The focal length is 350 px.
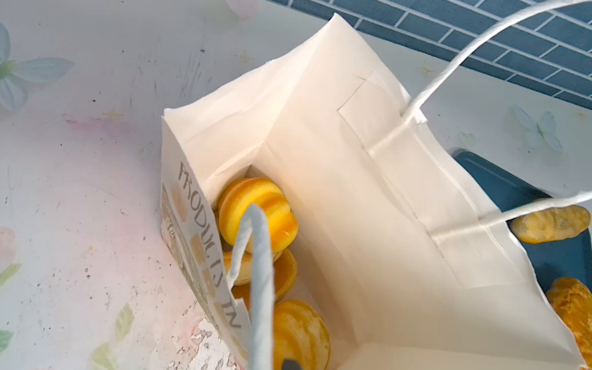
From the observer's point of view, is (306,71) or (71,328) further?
(71,328)

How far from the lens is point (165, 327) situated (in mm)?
352

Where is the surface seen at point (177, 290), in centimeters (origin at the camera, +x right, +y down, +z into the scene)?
(-12.7, 10.4, 36.8)

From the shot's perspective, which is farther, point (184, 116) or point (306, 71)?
point (306, 71)

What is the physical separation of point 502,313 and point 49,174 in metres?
0.414

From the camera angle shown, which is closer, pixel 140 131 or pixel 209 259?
pixel 209 259

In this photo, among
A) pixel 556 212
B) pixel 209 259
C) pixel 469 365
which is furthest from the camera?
pixel 556 212

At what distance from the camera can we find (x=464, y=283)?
0.684 feet

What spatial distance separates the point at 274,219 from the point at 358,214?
0.088 m

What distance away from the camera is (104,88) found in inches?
16.13

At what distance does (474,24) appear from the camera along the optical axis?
611mm

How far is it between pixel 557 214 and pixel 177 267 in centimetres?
54.4

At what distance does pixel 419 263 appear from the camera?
9.09 inches

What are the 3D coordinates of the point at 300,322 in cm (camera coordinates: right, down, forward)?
(0.3, 10.9, 30.1)

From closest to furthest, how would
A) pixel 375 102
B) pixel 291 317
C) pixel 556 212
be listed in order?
pixel 375 102
pixel 291 317
pixel 556 212

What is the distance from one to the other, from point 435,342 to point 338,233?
0.098m

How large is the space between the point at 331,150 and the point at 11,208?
0.329 m

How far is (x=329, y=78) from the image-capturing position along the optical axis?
0.668ft

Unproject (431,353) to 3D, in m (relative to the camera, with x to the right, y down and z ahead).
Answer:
(0.093, 0.109, 0.253)

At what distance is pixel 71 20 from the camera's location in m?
0.424

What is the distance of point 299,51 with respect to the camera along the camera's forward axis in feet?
0.612

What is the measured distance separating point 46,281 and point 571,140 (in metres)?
0.881

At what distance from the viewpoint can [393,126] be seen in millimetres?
192
